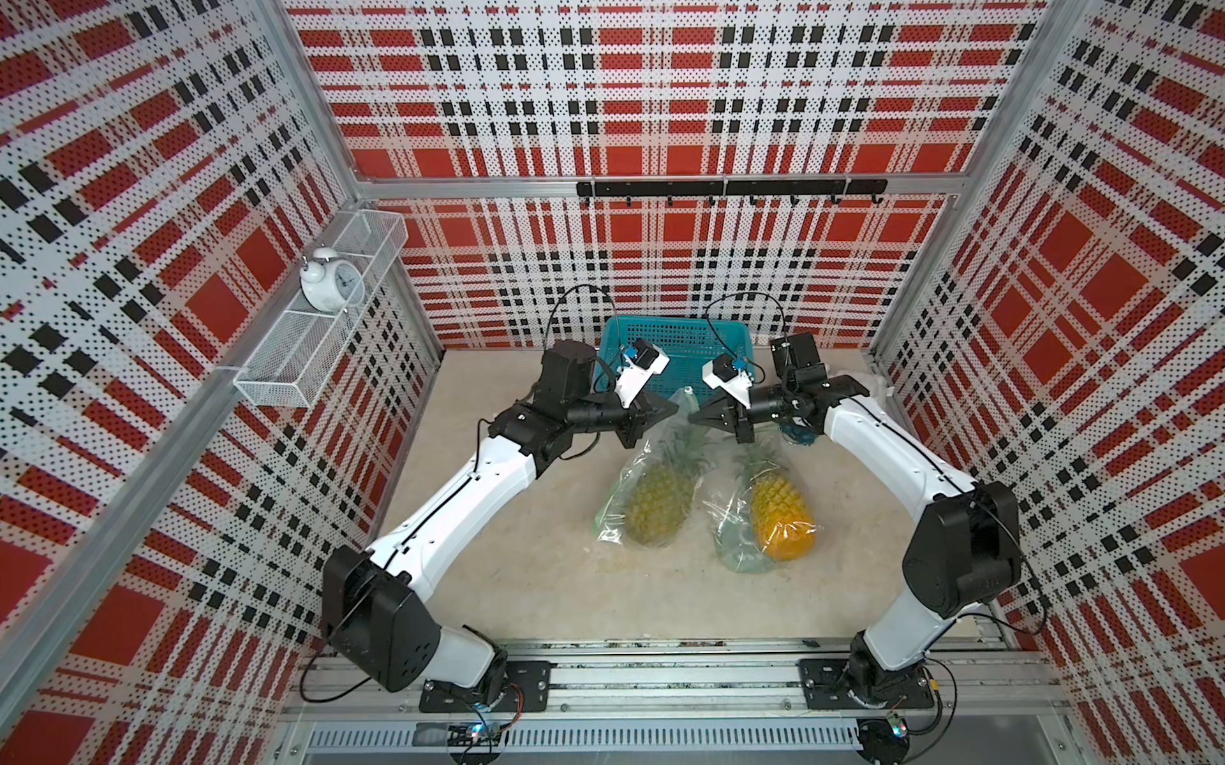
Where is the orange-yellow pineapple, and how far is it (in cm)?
(785, 517), 82.6 cm
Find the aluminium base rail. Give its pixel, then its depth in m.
(606, 704), 0.743 m
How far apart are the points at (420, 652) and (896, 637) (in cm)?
56.2
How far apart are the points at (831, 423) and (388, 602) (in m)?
0.531
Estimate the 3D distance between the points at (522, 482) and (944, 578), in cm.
44.9
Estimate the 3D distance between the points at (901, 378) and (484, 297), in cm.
107.0
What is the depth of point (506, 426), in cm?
55.5
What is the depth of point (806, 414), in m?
0.639
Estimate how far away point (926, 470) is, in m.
0.505
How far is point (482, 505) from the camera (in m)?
0.482
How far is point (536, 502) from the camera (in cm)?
95.5
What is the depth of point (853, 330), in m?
1.230
